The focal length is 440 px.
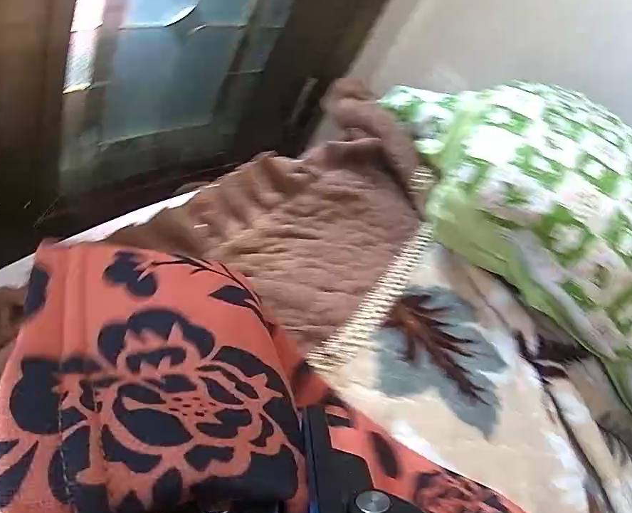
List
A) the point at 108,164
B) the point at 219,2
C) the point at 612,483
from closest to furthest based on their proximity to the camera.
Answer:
the point at 612,483 < the point at 219,2 < the point at 108,164

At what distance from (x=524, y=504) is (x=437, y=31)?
2.856 ft

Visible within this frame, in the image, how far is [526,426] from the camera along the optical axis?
0.29 m

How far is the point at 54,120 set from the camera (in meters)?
0.48

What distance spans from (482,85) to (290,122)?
41.0 cm

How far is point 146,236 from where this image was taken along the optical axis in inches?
9.03

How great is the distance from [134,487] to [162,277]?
55 mm

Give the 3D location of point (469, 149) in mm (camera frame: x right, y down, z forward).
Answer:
(118, -84, 316)

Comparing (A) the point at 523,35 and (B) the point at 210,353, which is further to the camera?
(A) the point at 523,35

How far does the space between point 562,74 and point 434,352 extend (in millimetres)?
689

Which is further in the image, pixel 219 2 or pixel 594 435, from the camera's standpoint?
pixel 219 2

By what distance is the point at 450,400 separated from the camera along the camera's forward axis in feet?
0.90

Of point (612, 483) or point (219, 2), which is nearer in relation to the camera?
point (612, 483)

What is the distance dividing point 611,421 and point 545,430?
4.90 inches

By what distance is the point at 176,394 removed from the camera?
0.08 m

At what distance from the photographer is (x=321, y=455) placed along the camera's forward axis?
8.8 centimetres

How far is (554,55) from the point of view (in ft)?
2.22

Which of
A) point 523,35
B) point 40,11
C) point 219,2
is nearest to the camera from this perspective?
point 40,11

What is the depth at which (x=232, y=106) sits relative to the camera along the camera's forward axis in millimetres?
758

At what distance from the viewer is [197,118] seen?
717 mm

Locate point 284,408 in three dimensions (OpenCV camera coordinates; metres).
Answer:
(-0.007, 0.034, 0.094)

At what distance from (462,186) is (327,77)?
66.4 cm

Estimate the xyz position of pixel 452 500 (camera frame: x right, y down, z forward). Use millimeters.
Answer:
(79, 134, 209)
